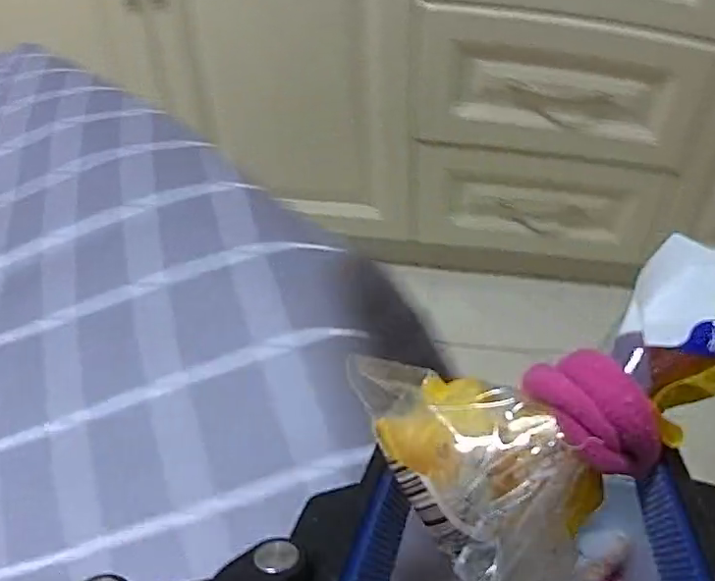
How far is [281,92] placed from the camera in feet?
2.834

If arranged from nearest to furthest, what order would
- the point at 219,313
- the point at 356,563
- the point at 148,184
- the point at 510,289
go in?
the point at 356,563, the point at 219,313, the point at 148,184, the point at 510,289

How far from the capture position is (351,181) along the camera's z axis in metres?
0.972

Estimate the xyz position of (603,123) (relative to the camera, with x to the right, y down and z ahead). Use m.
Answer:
(0.337, -0.239, 0.776)

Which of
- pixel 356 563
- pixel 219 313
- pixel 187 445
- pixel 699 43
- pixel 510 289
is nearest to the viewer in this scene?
pixel 356 563

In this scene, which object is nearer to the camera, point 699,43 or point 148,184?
point 148,184

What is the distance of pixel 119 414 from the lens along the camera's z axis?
0.514 feet

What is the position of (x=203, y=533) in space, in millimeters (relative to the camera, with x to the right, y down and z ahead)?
(-39, 57, 134)

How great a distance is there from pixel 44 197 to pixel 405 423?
0.190 meters

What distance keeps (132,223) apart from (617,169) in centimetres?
79.8

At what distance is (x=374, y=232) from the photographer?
41.54 inches

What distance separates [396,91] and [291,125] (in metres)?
0.181

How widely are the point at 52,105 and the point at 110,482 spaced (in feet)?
0.669

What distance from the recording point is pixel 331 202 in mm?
1022

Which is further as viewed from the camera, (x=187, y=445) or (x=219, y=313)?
(x=219, y=313)

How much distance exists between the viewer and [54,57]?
1.061 ft

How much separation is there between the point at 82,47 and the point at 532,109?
0.720 meters

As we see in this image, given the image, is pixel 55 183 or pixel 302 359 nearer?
pixel 302 359

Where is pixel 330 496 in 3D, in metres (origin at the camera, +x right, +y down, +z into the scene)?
(-0.006, 0.034, 0.098)

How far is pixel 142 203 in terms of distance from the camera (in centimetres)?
21.0

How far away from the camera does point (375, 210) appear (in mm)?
1016

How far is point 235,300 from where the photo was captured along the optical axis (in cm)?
17.8

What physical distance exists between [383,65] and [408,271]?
430mm
